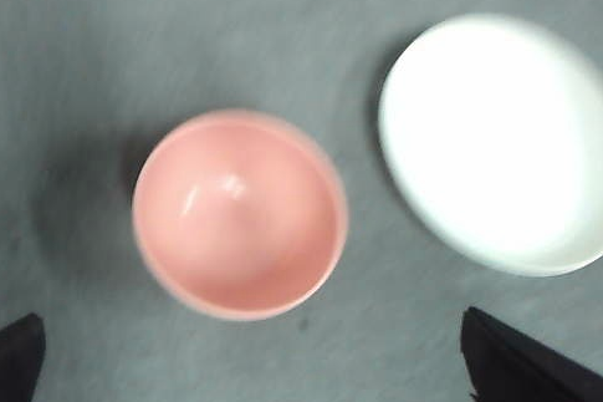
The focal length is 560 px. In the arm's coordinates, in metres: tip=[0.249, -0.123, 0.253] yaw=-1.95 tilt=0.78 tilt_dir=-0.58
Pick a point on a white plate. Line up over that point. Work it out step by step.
White plate: pixel (510, 143)
Where the gripper would land: (186, 393)
Offset right in the picture: about 0.237 m
Offset up in the picture: about 0.178 m
Picture right, in the arm's axes = (cos(yaw), sin(yaw)) = (cos(-1.95), sin(-1.95)) = (-0.370, -0.929)
Picture up, in the arm's axes = (-sin(yaw), cos(yaw)) = (0.929, -0.370)
Move = offset right * picture right + offset up * picture up = 0.237 * (-0.370, -0.929) + 0.178 * (0.929, -0.370) = (0.078, -0.286) m
Target = tip + move = (0.249, -0.123) + (0.078, -0.286) = (0.327, -0.409) m
Distance to move = sqrt(0.078^2 + (-0.286)^2) = 0.296 m
Lined up to begin with (within 0.02 m)? 0.296 >= 0.02, so no
